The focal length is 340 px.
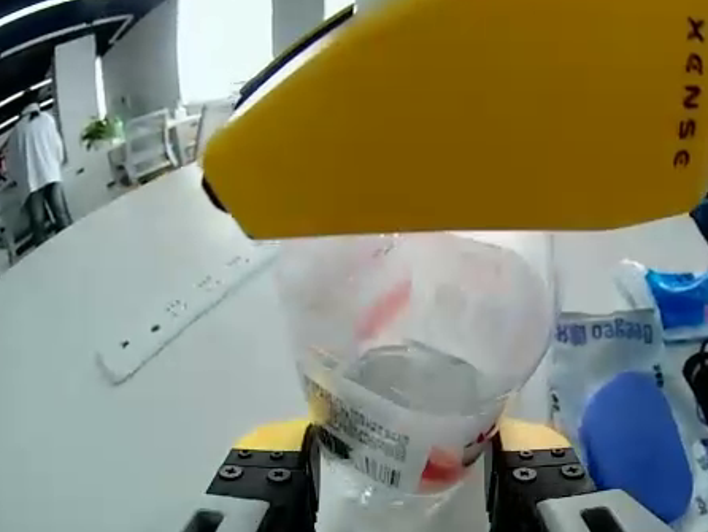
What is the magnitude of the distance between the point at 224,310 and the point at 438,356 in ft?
0.808

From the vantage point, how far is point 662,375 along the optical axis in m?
0.152

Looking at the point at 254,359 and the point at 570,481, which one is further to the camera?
the point at 254,359

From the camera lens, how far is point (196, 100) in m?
3.391

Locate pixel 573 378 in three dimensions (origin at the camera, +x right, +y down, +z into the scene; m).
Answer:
(0.138, 0.071, 0.172)

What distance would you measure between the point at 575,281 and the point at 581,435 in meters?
0.178

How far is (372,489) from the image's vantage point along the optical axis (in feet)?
0.303

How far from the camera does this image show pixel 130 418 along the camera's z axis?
0.180 metres

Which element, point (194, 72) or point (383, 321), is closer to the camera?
point (383, 321)

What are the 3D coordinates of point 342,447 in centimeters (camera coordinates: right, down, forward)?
(-0.5, 5.2, 8.7)

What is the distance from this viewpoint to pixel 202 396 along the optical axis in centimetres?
19.9

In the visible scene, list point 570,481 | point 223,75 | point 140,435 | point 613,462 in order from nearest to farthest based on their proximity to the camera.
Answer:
1. point 570,481
2. point 613,462
3. point 140,435
4. point 223,75

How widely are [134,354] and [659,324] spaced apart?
16.83 inches

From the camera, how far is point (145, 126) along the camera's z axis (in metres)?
2.371

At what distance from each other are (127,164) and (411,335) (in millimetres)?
3115

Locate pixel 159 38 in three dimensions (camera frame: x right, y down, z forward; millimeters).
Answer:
(-2691, -3006, 3166)

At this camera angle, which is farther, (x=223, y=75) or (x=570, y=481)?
(x=223, y=75)

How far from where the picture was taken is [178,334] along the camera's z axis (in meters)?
0.252

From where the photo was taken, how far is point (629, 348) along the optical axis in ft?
0.580

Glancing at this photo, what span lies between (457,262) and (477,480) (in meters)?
0.134

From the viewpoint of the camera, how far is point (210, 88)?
320.2 centimetres

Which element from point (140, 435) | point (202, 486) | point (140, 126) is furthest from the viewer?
point (140, 126)

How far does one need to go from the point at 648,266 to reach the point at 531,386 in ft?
0.857
